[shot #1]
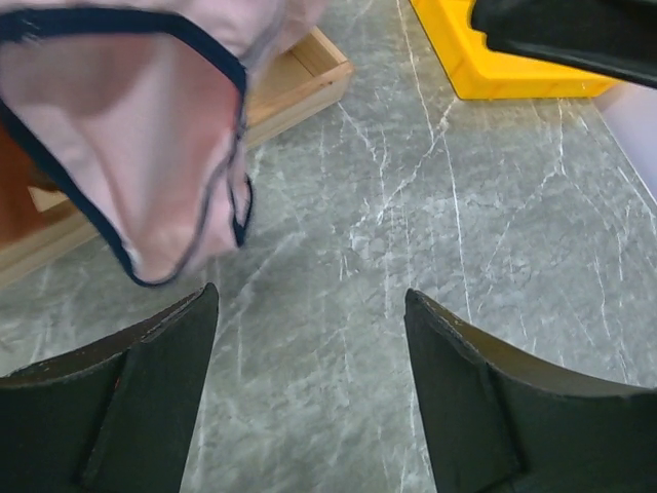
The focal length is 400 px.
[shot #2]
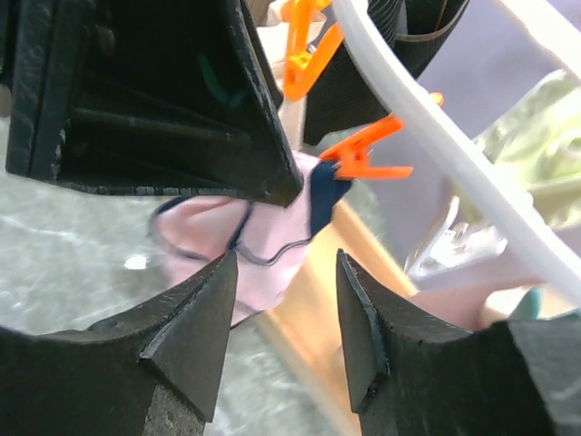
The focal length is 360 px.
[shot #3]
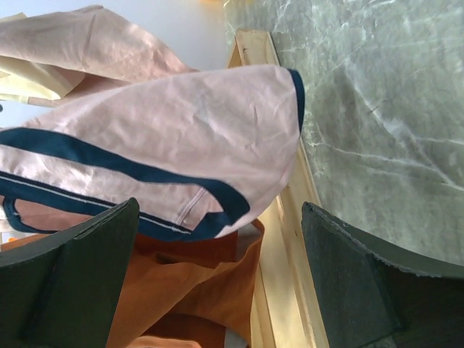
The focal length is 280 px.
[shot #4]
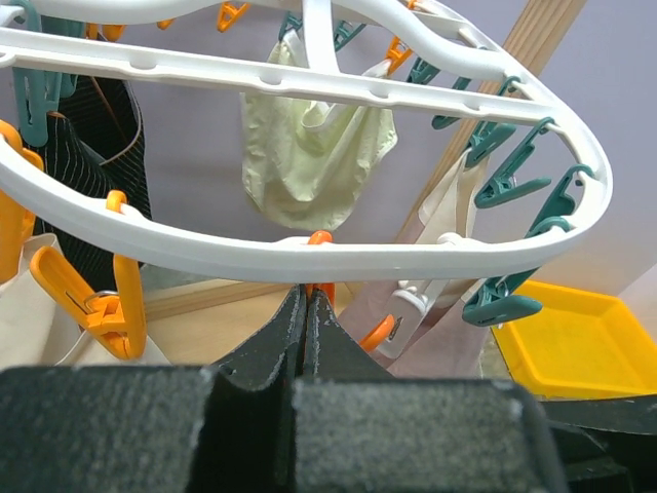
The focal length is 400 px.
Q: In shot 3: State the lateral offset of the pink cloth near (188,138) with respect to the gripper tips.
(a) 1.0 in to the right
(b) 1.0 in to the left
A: (b) 1.0 in to the left
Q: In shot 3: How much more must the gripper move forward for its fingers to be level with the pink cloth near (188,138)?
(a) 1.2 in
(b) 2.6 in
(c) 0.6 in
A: (b) 2.6 in
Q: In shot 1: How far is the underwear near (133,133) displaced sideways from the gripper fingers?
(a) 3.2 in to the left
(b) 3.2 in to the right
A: (a) 3.2 in to the left
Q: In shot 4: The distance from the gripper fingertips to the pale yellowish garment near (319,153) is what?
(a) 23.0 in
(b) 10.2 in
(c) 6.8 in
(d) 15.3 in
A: (d) 15.3 in
